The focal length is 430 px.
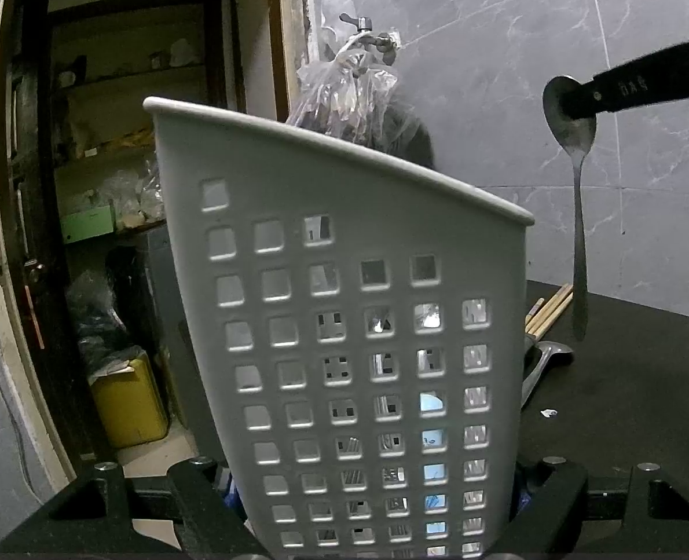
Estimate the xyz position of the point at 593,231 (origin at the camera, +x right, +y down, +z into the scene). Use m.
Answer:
(0.322, -0.072, 0.501)

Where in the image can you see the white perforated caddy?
[362,308]

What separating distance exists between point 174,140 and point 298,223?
0.030 metres

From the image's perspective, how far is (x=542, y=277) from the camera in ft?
1.940

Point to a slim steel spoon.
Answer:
(579, 215)

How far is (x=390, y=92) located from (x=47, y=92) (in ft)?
5.913

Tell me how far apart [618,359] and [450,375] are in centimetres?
30.6

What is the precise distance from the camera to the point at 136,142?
183.9cm

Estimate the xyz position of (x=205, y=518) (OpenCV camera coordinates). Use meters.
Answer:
(-0.027, 0.043, 0.069)

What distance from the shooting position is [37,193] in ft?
4.149

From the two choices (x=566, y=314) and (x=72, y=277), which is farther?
(x=72, y=277)

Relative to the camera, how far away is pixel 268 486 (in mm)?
90

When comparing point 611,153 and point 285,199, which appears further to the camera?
point 611,153

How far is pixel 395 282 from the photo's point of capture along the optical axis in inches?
3.22

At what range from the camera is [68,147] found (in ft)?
5.510

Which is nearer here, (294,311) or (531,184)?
(294,311)

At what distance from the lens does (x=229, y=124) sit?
75mm

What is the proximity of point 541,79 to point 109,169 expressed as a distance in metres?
1.929

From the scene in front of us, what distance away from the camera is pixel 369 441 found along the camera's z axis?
9.0 cm
